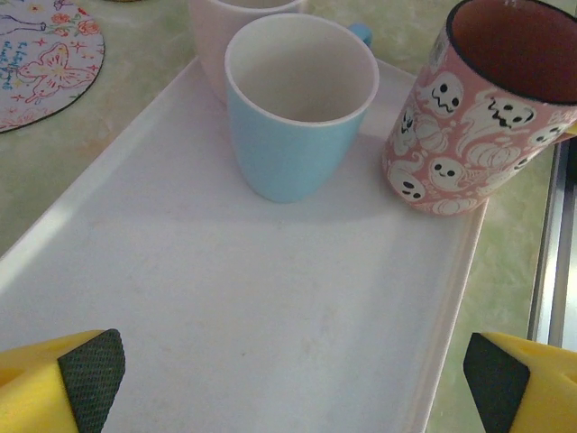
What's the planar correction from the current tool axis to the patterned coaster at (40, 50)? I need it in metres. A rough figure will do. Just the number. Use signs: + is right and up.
[-0.22, 0.05]

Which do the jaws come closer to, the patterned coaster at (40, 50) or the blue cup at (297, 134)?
blue cup

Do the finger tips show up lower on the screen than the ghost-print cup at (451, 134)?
yes

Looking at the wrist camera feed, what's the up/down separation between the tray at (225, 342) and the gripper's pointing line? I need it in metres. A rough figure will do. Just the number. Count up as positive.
-0.10

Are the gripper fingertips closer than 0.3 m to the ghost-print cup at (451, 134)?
yes

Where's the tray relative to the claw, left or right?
left

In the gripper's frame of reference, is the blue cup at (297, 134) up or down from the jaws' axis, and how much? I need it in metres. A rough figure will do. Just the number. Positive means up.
0.02

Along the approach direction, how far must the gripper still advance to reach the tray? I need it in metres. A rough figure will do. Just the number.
0.08

